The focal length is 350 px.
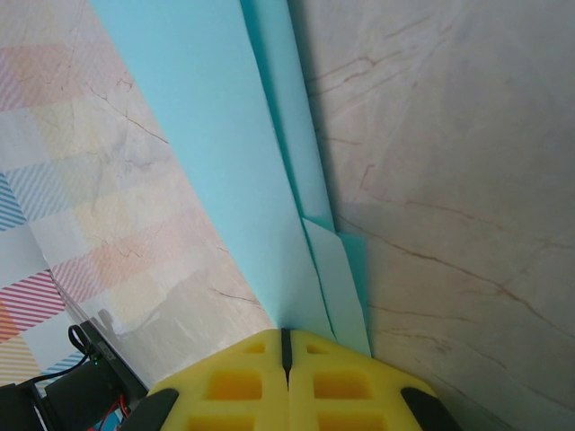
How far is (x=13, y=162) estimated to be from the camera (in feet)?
1.230

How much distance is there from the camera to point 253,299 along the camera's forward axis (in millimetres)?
103

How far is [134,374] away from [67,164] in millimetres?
230

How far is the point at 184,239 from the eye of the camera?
0.399 feet

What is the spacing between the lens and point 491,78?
0.132ft

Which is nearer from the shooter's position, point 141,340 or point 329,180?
point 329,180

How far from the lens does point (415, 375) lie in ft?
0.222

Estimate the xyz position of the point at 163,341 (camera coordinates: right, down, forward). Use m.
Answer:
(-0.069, 0.072, 0.202)

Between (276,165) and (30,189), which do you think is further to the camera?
(30,189)

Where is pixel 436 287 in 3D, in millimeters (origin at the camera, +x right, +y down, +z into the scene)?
(25, 11, 56)

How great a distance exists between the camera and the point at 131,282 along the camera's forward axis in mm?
200

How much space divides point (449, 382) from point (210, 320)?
0.305ft

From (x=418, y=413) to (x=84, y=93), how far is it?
0.152 m

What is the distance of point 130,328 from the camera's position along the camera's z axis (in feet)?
0.852

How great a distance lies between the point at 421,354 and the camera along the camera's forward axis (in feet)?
0.211

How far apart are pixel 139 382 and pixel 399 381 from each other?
341 mm

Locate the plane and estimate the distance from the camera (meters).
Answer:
(235, 153), 0.077 meters
